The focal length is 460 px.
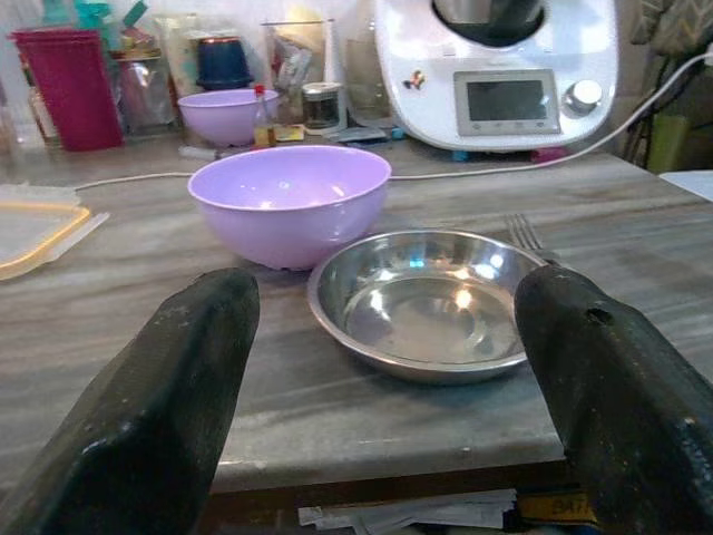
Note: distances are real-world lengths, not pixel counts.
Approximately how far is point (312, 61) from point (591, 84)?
1.287 feet

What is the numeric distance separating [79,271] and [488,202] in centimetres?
35.3

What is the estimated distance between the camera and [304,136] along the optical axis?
0.664 meters

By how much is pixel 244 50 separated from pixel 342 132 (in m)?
0.211

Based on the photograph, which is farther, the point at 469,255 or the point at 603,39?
the point at 603,39

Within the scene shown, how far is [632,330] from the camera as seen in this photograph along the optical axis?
68 millimetres

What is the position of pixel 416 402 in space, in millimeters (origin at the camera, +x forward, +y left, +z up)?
(218, -27, -67)

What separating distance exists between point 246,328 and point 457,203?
14.33 inches

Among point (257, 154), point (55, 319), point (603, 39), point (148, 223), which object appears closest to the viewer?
point (55, 319)

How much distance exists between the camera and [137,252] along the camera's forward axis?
0.362m

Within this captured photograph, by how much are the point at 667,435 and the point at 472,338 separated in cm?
19.7

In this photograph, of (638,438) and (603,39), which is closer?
(638,438)

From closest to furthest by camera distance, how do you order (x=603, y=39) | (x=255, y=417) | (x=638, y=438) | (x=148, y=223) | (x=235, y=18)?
(x=638, y=438) → (x=255, y=417) → (x=148, y=223) → (x=603, y=39) → (x=235, y=18)

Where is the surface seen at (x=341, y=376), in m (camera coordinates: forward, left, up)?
(0.235, 0.010, -0.059)

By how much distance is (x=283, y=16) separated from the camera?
2.263 ft

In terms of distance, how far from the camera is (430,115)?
0.534 metres

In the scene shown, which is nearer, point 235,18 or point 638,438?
point 638,438

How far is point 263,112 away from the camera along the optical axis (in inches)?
22.44

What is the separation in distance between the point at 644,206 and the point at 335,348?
33.5 cm

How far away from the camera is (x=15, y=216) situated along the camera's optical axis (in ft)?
1.321

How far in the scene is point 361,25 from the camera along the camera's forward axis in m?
0.695

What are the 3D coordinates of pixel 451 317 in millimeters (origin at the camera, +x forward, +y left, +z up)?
(269, -55, -32)

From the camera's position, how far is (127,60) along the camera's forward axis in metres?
0.666
